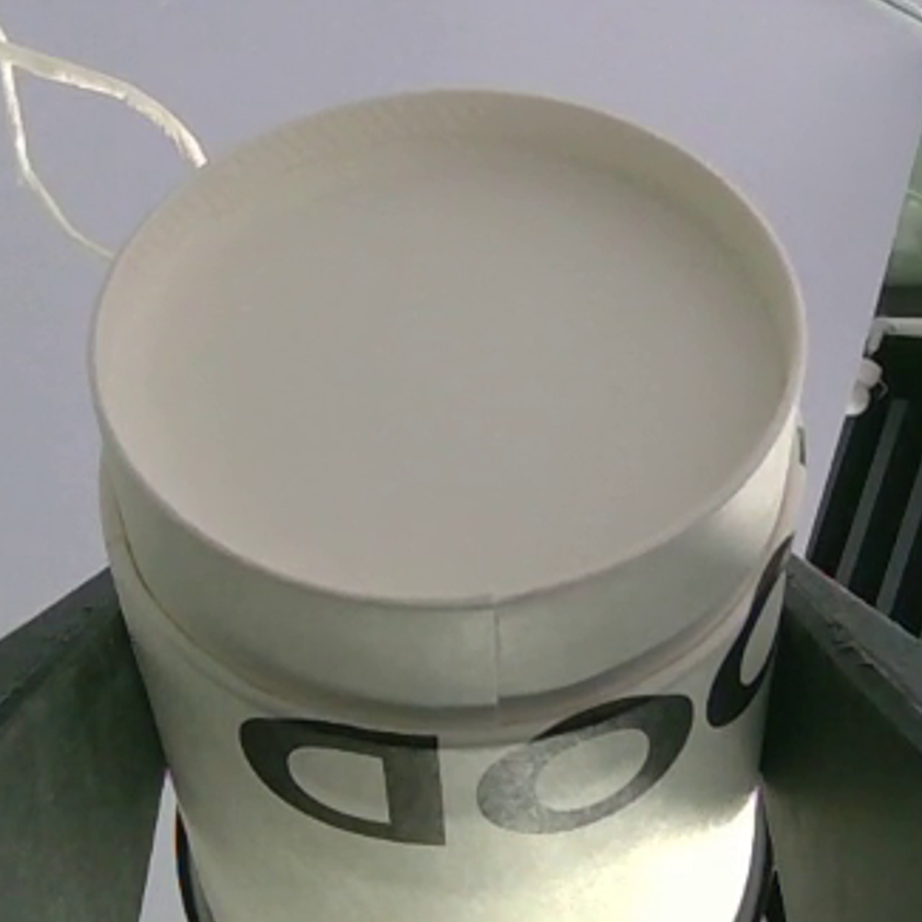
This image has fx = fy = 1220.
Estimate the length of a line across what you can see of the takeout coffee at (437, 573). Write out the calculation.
Physical size ~ 5.7 cm
Edges: (112, 573), (778, 573)
Size in pixels = 778 - 112 = 666 px
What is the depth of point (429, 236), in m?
0.110
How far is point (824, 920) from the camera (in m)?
0.106
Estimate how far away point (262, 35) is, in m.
0.843
